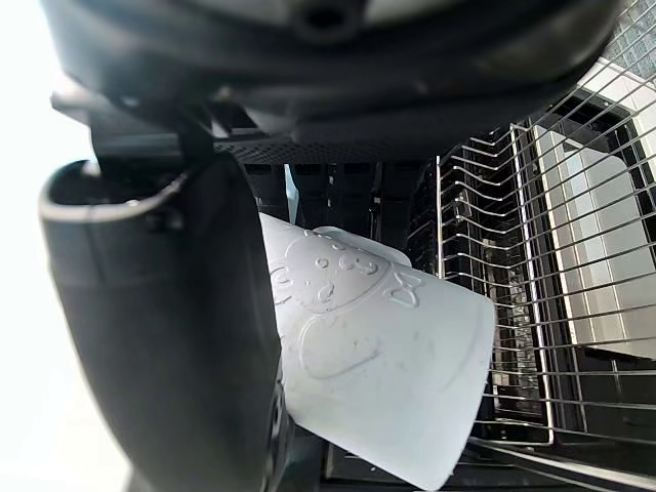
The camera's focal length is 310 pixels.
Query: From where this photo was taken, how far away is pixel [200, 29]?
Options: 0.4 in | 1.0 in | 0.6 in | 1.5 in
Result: 1.5 in
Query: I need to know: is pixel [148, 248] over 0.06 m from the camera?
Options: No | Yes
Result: No
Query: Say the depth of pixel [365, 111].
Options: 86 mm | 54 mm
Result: 54 mm
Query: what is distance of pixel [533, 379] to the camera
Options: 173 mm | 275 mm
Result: 275 mm
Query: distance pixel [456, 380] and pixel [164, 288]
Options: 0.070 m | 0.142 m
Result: 0.070 m
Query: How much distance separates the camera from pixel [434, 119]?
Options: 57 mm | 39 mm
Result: 57 mm
